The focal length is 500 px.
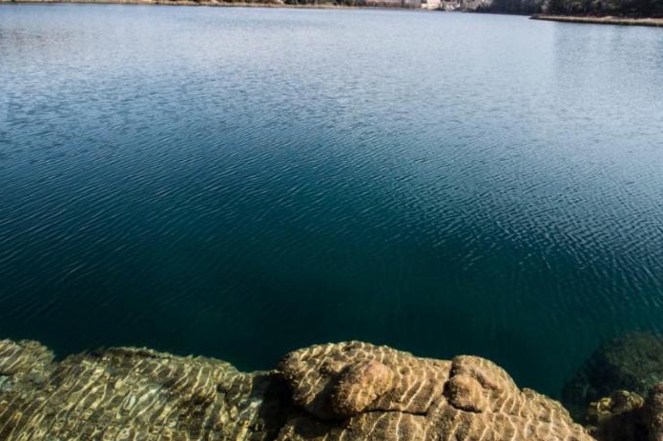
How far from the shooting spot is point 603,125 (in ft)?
103

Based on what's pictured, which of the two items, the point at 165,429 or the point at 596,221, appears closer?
the point at 165,429

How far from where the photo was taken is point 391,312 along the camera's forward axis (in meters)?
14.7

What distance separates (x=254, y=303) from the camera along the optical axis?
1535 cm

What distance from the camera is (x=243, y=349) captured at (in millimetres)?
13750

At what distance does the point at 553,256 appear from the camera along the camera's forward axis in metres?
16.6

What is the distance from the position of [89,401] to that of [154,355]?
1.71 m

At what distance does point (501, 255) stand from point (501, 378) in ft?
21.9

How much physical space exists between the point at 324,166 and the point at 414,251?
356 inches

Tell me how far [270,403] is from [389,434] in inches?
108

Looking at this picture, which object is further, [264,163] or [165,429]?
[264,163]

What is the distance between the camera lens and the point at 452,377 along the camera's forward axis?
10678 millimetres

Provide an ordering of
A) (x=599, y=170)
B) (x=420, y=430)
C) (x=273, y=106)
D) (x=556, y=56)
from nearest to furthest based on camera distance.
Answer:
(x=420, y=430) < (x=599, y=170) < (x=273, y=106) < (x=556, y=56)

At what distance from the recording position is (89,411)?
1137cm

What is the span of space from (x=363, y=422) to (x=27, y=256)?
13.0 m

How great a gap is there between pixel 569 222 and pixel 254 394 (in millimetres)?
13645

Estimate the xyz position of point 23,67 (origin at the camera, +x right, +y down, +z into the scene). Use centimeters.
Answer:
(-2642, -1378, 4808)

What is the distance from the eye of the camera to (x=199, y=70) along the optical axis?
1918 inches

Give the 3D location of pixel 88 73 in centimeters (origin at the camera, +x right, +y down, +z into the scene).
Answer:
(-2033, -1285, 4609)

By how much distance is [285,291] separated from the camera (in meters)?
15.7

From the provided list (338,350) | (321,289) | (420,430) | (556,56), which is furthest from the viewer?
(556,56)

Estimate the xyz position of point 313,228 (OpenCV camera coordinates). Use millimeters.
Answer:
(-512, 219, 18997)
